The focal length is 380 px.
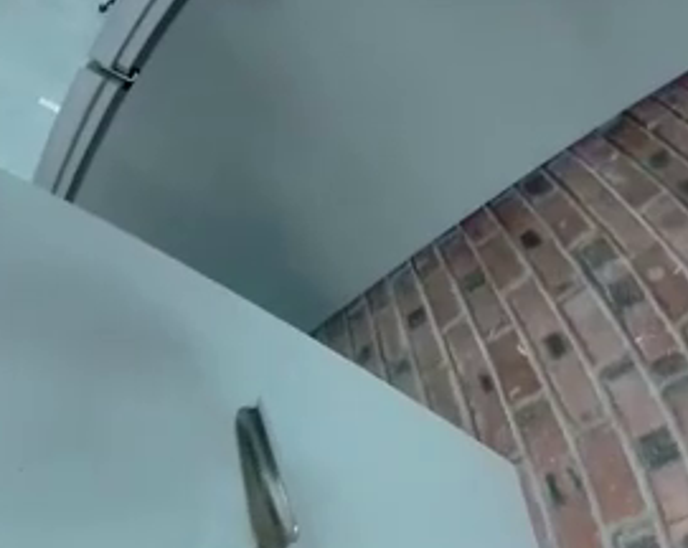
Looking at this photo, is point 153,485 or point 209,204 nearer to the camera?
point 153,485

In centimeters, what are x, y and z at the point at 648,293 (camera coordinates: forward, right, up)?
(44.4, 38.9, 0.2)

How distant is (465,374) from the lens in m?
0.561

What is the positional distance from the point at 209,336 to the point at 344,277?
0.512 meters

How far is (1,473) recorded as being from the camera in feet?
0.257

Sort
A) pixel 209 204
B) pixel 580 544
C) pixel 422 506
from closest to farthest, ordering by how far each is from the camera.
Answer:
1. pixel 422 506
2. pixel 580 544
3. pixel 209 204

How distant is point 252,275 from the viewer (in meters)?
0.652

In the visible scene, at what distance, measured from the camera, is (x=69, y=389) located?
0.112m

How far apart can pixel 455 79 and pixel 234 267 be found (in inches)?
16.59

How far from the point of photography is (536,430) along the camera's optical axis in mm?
441

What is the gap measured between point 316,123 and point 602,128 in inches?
19.54

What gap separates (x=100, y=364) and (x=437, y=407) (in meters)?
0.520

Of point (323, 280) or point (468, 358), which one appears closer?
point (468, 358)

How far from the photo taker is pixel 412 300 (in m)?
0.724

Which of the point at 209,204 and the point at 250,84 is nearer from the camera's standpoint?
the point at 250,84

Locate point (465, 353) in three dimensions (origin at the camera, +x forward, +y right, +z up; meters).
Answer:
(0.580, 0.190, -0.116)

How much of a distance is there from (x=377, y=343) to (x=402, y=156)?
1.104ft

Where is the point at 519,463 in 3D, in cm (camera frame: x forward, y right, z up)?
(42.9, 23.2, -22.5)

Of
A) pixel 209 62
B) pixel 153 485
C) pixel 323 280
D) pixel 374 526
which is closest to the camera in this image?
pixel 153 485

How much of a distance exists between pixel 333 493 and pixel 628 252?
531mm

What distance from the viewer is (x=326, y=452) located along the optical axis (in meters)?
0.191

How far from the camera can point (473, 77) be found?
50.0 cm

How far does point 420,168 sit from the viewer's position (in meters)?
0.577
